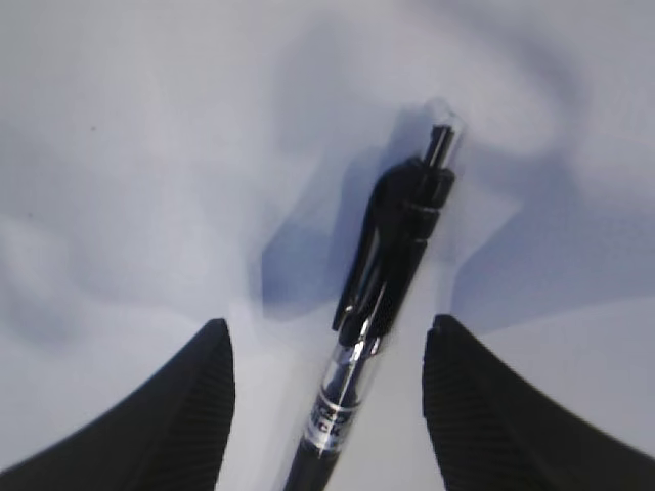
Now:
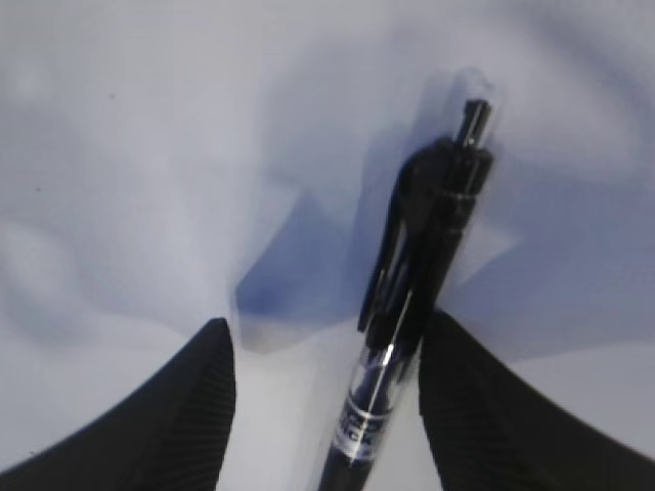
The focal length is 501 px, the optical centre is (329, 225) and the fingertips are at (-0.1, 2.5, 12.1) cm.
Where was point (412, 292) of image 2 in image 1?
[383, 294]
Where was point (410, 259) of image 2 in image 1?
[382, 264]
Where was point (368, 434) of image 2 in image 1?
[337, 426]
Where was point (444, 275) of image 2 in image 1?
[412, 278]
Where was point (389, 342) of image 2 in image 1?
[360, 339]
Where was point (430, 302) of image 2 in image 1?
[397, 301]
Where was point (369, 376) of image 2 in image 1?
[341, 372]
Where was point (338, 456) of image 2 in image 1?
[308, 447]
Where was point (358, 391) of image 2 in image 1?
[330, 385]
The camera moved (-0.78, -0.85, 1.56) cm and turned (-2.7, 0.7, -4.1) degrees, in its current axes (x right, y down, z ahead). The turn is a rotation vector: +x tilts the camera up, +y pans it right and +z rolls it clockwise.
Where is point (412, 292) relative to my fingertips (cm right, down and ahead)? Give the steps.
Same point in image 1: (383, 294)
Lens distortion: small
Without the rotation = (383, 294) rotated by (2.7, -0.7, 4.1) degrees = (372, 273)
Shift in x = 372 - 412 = -40 px
Pixels from centre = 372 - 329 = 43 px
Depth = (focal length * move right - pixels from centre * move ahead) / shift = (501 * (-0.78) - 43 * 1.56) / (-40) = (-390.78 - 67.08) / (-40) = -457.86 / (-40) = 11.4 cm
Right of the camera = (x - centre x) * depth / focal length = (412 - 329) * 11.4 / 501 = 1.9 cm
Down from the camera = (y - centre y) * depth / focal length = (292 - 225) * 11.4 / 501 = 1.5 cm
Offset = (right, down, depth) - fingertips = (1.9, 1.5, 11.4) - (-0.1, 2.5, 12.1) = (2.0, -1.0, -0.7) cm
Between the fingers? maybe
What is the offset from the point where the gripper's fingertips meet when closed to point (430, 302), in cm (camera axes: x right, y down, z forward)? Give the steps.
Same point in image 1: (397, 301)
Lens distortion: small
Without the rotation = (397, 301) rotated by (2.7, -0.7, 4.1) degrees = (386, 281)
Shift in x = 386 - 430 = -44 px
Pixels from centre = 386 - 329 = 57 px
Depth = (focal length * move right - pixels from centre * move ahead) / shift = (501 * (-0.78) - 57 * 1.56) / (-44) = (-390.78 - 88.92) / (-44) = -479.7 / (-44) = 10.9 cm
Right of the camera = (x - centre x) * depth / focal length = (430 - 329) * 10.9 / 501 = 2.2 cm
Down from the camera = (y - centre y) * depth / focal length = (302 - 225) * 10.9 / 501 = 1.7 cm
Offset = (right, down, depth) - fingertips = (2.2, 1.7, 10.9) - (-0.1, 2.5, 12.1) = (2.3, -0.8, -1.2) cm
Between the fingers? maybe
